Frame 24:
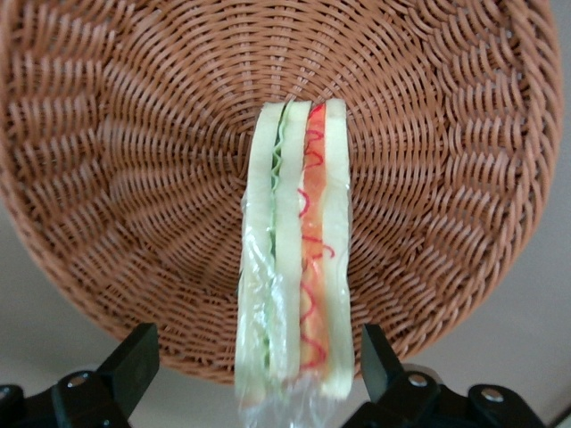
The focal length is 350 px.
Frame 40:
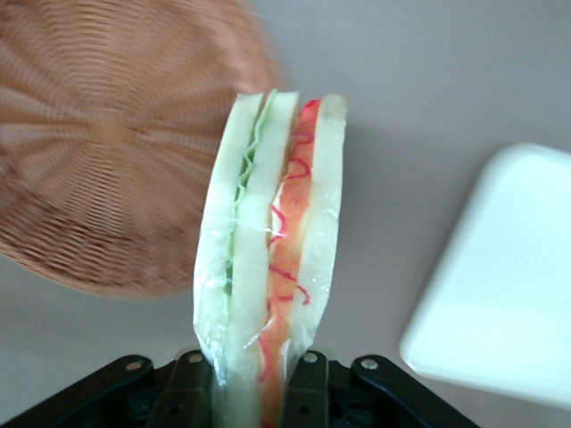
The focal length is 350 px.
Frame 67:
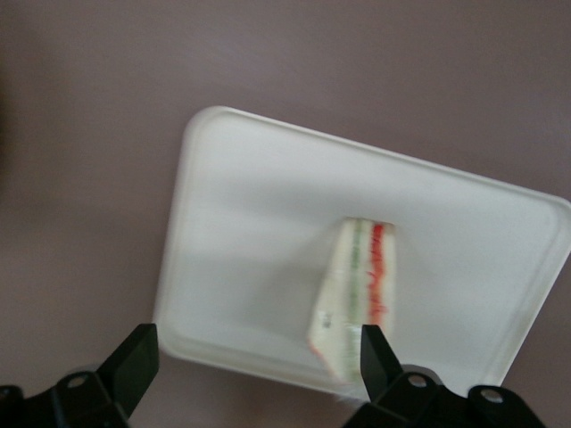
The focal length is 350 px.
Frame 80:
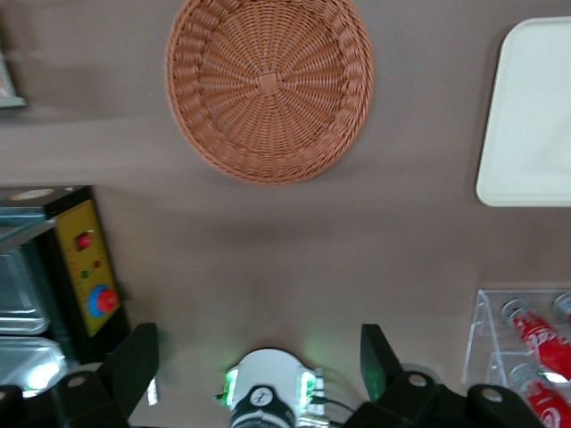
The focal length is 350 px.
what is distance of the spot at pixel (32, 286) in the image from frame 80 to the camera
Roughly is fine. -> 570 mm
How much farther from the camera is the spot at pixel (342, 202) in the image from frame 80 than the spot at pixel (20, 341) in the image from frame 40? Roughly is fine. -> 179 mm
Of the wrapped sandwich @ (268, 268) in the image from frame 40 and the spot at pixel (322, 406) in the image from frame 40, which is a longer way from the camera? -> the wrapped sandwich @ (268, 268) in the image from frame 40
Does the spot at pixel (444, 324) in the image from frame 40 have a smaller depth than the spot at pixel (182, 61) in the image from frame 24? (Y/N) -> N
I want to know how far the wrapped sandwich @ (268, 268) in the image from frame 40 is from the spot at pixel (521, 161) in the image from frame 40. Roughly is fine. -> 283 mm
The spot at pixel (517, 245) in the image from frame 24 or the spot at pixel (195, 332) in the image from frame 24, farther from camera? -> the spot at pixel (195, 332) in the image from frame 24
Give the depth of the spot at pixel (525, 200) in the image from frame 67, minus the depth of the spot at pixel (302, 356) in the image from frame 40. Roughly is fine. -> 206 mm
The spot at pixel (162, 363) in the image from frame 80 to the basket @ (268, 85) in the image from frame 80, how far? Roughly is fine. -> 636 mm
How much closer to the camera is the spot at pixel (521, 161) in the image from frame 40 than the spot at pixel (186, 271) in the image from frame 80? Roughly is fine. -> 379 mm
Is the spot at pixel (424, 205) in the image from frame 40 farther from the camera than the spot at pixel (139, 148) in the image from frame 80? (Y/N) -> N
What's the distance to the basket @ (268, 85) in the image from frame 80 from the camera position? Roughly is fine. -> 526 mm
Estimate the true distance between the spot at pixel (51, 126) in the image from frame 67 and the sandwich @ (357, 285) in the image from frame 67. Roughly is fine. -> 326 mm
